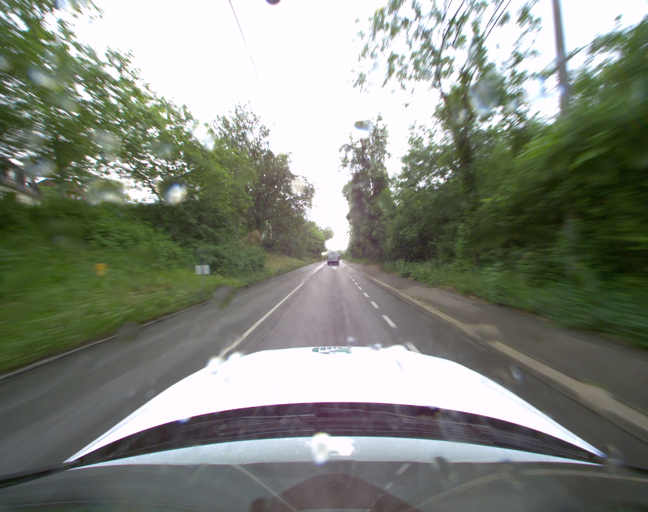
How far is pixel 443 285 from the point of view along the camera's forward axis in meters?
9.66

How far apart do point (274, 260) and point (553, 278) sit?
2636 cm

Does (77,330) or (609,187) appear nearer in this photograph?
(609,187)

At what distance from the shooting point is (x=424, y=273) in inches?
472

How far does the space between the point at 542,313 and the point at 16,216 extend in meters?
15.5

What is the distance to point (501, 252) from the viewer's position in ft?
24.2

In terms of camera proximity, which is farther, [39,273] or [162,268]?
[162,268]

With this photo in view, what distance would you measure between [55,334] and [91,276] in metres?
3.82

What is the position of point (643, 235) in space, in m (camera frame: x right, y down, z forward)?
(4.77, -0.28, 3.67)

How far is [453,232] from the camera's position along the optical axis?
36.0 ft

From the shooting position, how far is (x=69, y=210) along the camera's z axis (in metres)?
10.8

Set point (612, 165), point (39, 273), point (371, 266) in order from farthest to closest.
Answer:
point (371, 266), point (39, 273), point (612, 165)

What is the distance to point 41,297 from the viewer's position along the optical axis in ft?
18.0

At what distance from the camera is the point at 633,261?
409 cm

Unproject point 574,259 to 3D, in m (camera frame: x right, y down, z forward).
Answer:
(4.99, 0.10, 4.91)

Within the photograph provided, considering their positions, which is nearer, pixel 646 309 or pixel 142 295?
pixel 646 309

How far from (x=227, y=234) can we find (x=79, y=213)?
9456 millimetres

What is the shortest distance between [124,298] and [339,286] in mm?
8405

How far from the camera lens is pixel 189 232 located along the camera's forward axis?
15.6 m

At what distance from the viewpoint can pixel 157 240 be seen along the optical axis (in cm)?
1280

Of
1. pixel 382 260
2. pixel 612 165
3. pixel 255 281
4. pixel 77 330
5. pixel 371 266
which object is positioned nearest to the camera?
pixel 612 165

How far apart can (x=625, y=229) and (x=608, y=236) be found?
59cm

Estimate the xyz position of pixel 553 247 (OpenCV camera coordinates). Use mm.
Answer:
(4655, -135, 5027)
